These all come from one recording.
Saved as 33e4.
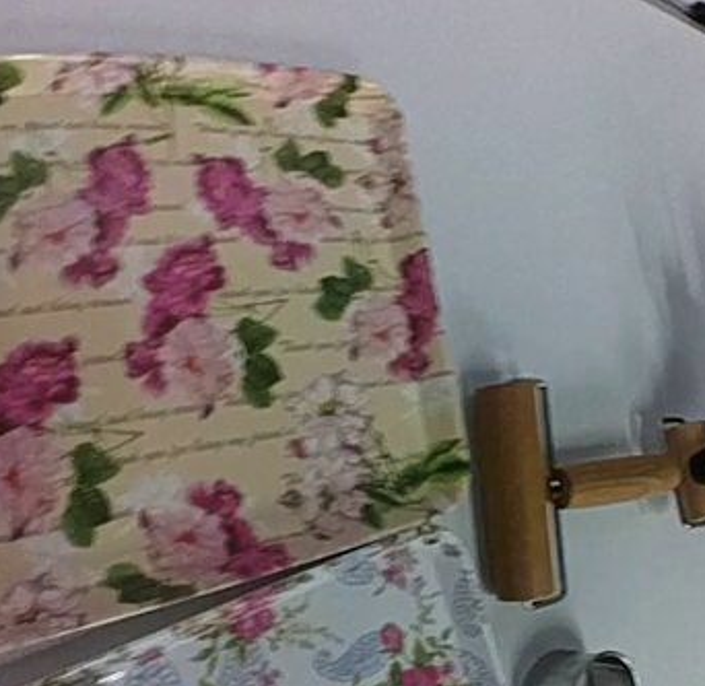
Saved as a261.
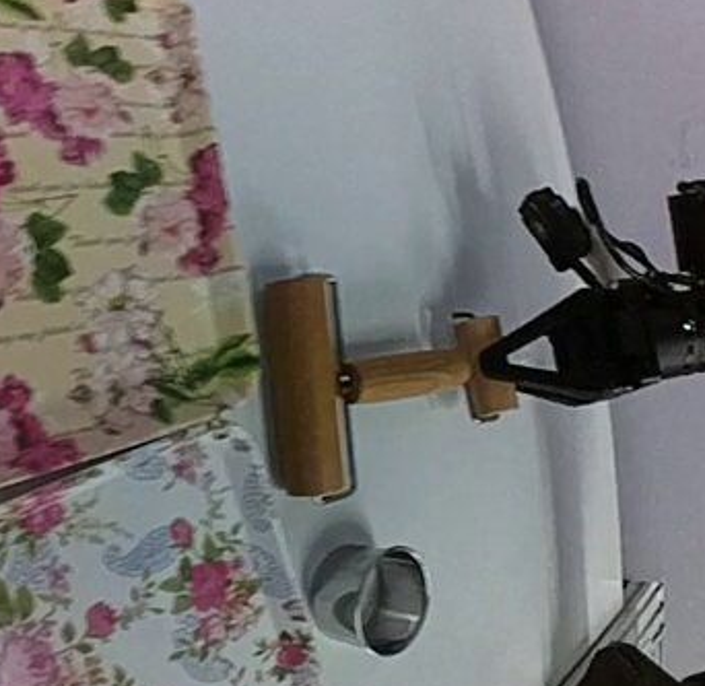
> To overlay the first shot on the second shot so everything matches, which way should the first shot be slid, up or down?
Up
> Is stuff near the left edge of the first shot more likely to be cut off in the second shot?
Yes
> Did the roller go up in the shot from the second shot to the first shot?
No
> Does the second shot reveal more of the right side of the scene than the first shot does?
Yes
